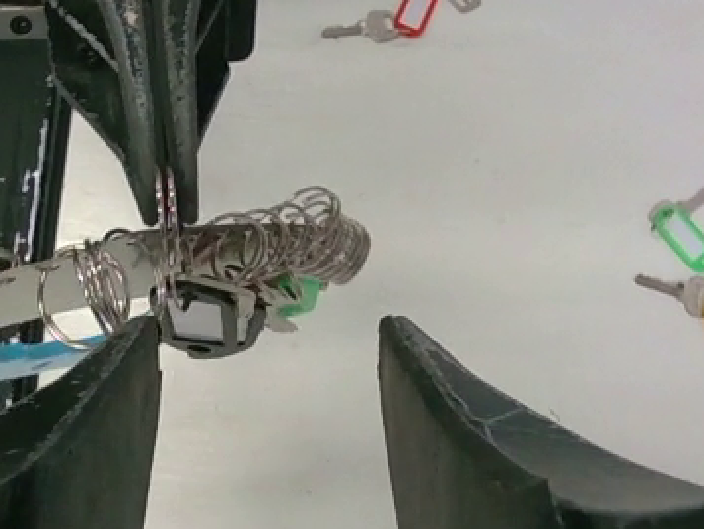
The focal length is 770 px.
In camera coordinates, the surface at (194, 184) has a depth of 168 mm.
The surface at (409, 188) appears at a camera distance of 503 mm.
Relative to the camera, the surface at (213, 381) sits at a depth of 453 mm.
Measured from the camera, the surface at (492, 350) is 478 mm away.
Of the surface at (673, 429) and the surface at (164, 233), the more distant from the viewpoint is the surface at (673, 429).
